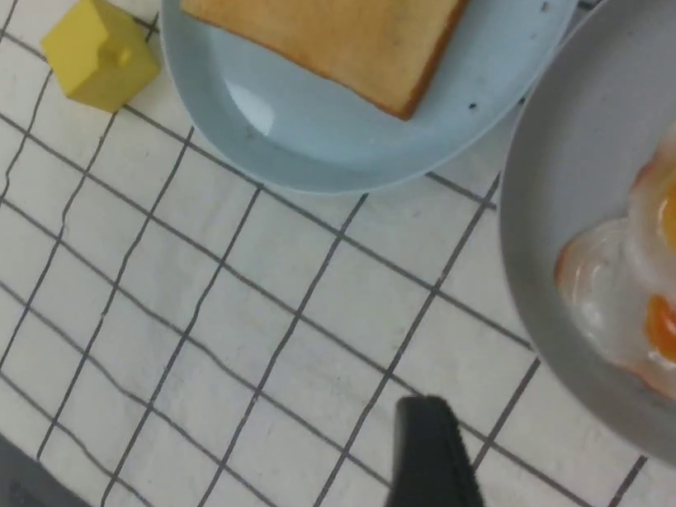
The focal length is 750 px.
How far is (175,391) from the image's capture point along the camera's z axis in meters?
0.355

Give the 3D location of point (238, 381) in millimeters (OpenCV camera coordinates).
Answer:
(-46, 59, 343)

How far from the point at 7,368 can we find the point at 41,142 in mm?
125

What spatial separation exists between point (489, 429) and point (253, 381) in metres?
0.106

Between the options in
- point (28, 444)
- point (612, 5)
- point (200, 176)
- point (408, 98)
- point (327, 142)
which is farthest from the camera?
point (28, 444)

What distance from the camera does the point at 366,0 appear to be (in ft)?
1.014

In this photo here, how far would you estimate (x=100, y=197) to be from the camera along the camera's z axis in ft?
1.250

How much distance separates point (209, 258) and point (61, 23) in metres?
0.133

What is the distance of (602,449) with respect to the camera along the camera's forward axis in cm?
28.5

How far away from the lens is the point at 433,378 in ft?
1.016

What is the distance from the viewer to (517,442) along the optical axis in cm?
29.6

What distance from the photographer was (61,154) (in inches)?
15.48

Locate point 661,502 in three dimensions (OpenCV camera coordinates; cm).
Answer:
(11.5, 8.9, 27.6)

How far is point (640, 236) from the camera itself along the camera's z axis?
0.879 feet

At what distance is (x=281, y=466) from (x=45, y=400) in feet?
0.463

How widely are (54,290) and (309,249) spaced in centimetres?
15.0

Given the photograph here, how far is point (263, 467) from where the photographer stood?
13.20 inches

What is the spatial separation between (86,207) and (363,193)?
0.153 m

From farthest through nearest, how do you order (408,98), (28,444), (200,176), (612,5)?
(28,444) > (200,176) > (408,98) > (612,5)

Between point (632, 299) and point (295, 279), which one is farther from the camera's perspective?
point (295, 279)

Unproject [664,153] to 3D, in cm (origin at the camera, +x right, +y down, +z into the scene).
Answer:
(11.1, -3.4, 26.7)

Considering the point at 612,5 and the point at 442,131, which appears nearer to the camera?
the point at 612,5

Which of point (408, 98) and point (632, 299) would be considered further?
point (408, 98)
